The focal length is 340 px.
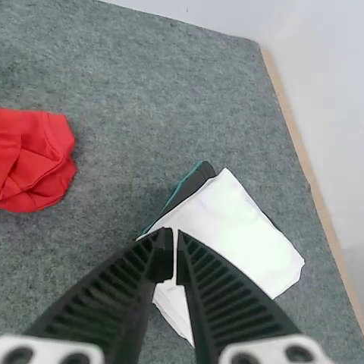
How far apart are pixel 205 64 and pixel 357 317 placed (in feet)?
1.470

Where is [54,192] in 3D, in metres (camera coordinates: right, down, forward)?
(-0.131, 0.011, 0.361)

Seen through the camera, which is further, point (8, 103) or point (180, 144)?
point (180, 144)

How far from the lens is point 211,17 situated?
1.893 feet

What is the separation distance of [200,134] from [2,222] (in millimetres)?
274

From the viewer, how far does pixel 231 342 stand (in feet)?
0.260

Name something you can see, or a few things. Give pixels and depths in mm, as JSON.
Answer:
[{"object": "red shirt", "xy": [8, 158], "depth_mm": 345}, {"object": "folded white shirt", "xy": [238, 235], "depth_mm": 375}]

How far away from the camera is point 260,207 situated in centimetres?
48.5

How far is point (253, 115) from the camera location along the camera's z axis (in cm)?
56.1

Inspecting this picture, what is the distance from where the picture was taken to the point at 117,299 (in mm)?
94

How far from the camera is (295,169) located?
21.71 inches

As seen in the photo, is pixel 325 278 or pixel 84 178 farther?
pixel 325 278

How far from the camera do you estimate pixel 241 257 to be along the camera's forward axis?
366 millimetres

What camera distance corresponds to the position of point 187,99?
0.508 m

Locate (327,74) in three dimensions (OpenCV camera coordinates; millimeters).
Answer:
(233, -172, 541)

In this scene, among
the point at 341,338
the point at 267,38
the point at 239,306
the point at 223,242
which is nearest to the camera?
the point at 239,306

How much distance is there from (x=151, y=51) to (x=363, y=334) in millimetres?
512

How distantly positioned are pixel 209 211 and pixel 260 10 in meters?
0.398
